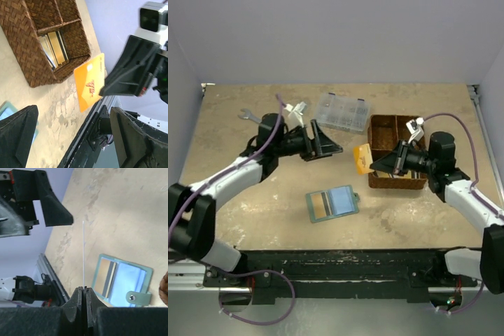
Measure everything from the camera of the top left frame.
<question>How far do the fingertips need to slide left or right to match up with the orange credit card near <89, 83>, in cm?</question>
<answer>right 2.0cm</answer>
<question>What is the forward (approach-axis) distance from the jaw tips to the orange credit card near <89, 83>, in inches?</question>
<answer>2.6in</answer>
